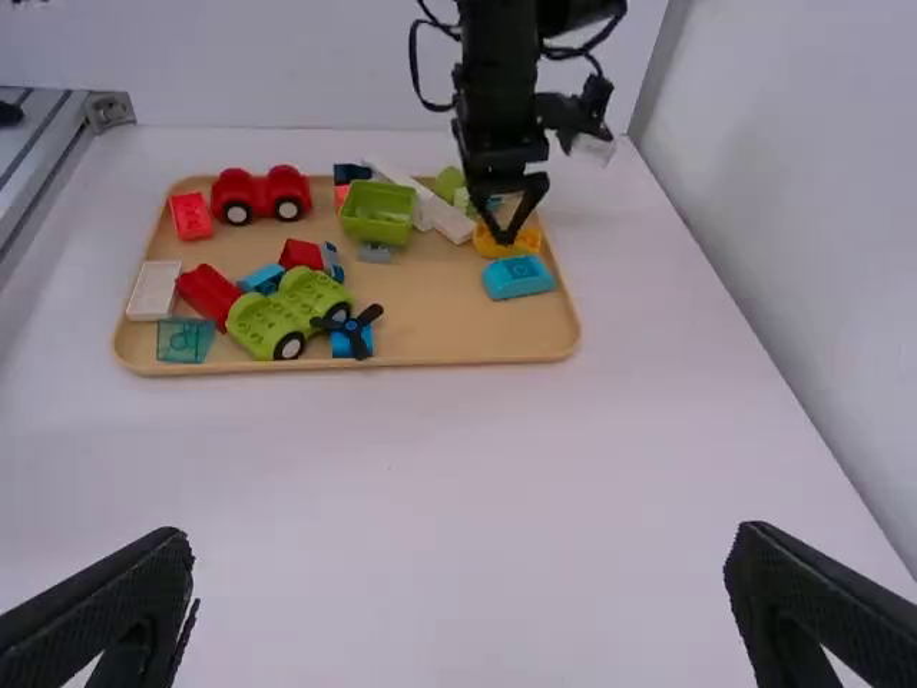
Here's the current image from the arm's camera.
Prompt: Does a 10 centimetres opening suffice to grasp the green bin-shaped block at 377,214 across its width? Write 1 for yes and 0 for no.
Response: 1

Prompt: Give an estimate of the distance between the yellow block at 526,244 and the red car at 244,197. Roughly is fine. Say it as you would aloud.
Response: Twenty-eight centimetres.

